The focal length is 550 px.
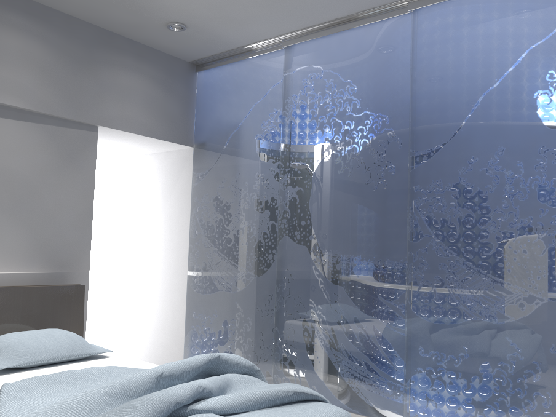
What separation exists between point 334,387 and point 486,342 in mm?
1099

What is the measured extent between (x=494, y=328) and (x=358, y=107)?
1657 mm

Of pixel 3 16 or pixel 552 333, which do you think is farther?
pixel 3 16

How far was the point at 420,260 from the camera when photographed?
333 cm

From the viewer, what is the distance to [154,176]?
17.0 feet

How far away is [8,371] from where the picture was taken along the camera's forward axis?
9.30ft

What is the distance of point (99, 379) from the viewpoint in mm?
2578

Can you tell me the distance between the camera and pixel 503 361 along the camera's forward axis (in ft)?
9.78

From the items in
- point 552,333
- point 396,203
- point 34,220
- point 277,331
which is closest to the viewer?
point 552,333

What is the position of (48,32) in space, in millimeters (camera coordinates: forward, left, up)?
(3790, 1600, 1226)

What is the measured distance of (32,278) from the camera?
3.65 meters

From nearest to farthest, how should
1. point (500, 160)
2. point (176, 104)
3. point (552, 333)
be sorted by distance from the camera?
point (552, 333) → point (500, 160) → point (176, 104)

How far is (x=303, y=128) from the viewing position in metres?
4.03

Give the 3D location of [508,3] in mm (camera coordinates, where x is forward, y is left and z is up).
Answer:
(3126, -1311, 1165)

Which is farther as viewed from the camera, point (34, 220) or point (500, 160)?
point (34, 220)

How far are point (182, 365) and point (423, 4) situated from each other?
2610 mm

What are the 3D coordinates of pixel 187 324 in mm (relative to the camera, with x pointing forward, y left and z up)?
(4687, 778, -1000)

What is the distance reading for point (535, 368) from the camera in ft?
9.44

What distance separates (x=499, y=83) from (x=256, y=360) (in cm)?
257

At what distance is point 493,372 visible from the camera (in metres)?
3.01

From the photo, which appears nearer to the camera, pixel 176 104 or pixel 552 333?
pixel 552 333

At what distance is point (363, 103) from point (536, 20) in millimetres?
1131

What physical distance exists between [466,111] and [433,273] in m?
0.97
